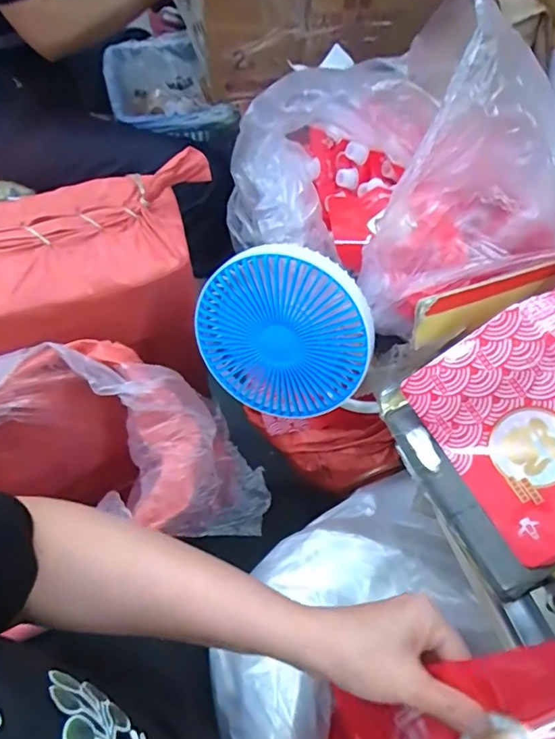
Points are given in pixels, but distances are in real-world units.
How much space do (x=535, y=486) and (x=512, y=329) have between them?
0.13 metres

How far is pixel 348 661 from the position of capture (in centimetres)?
30.2

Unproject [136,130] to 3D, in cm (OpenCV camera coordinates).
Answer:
(-29.7, -50.6, 108.2)

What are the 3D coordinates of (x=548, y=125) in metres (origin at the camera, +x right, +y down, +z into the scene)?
(0.225, -0.201, 0.405)

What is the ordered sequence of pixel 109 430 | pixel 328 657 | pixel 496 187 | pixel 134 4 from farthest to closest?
pixel 134 4 > pixel 109 430 > pixel 496 187 > pixel 328 657

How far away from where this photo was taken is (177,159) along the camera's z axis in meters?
0.57

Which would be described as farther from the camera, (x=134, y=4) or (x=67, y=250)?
(x=134, y=4)

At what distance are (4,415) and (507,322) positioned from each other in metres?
0.50

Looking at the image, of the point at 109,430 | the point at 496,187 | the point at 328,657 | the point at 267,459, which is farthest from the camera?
the point at 267,459

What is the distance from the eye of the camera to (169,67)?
1.40 meters

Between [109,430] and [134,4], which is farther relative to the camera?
[134,4]

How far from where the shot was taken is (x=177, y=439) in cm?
54.6

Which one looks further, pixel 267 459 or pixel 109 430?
pixel 267 459

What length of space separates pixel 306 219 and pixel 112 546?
0.38 meters

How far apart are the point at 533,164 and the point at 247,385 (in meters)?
0.32

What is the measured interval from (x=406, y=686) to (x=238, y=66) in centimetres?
85.1

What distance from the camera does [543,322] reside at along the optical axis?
1.294ft

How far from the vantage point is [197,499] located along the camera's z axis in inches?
21.73

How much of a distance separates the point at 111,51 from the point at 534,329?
1337mm

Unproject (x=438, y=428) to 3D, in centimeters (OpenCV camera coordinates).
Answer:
(13.9, 5.2, 42.2)

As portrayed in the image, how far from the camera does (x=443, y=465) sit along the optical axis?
41.1cm

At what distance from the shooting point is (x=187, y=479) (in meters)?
0.53

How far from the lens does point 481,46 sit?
0.36 m
